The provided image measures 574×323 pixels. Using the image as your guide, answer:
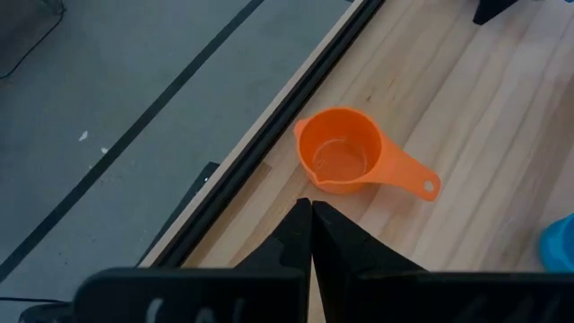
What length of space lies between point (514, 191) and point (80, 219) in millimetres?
1617

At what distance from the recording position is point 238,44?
164.1cm

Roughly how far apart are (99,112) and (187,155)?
650 millimetres

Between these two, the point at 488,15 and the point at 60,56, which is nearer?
the point at 488,15

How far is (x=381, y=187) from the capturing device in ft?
1.043

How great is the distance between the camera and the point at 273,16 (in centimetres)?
168.9

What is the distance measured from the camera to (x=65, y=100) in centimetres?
167.6

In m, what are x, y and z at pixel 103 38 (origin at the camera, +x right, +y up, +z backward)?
(-1.193, 0.812, -1.848)

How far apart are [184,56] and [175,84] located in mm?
198

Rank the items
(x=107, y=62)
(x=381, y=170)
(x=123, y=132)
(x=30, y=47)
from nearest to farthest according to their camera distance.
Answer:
(x=381, y=170)
(x=123, y=132)
(x=107, y=62)
(x=30, y=47)

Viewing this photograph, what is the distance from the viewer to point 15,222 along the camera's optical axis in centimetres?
139.2

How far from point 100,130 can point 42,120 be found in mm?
417

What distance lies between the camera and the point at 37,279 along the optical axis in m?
1.260

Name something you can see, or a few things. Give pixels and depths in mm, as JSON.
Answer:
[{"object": "orange cup", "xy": [339, 161], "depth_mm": 336}]

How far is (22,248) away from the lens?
132.9cm

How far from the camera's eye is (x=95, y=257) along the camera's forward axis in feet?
4.133

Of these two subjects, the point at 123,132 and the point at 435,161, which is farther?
the point at 123,132

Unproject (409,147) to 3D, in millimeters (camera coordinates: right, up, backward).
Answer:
(138, 19, -332)
